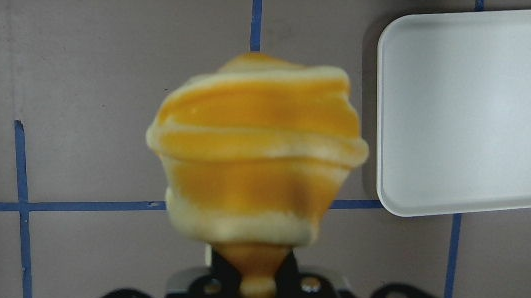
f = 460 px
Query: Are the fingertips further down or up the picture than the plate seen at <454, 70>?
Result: The fingertips are further down in the picture.
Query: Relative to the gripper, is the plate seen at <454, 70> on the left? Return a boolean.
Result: false
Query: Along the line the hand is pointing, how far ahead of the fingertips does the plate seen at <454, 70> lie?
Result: The plate seen at <454, 70> is 34.0 cm ahead.
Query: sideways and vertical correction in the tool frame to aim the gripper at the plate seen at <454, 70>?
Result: The gripper should go 24.2 cm right and 3.5 cm up.
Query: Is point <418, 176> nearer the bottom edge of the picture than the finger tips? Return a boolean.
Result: False.
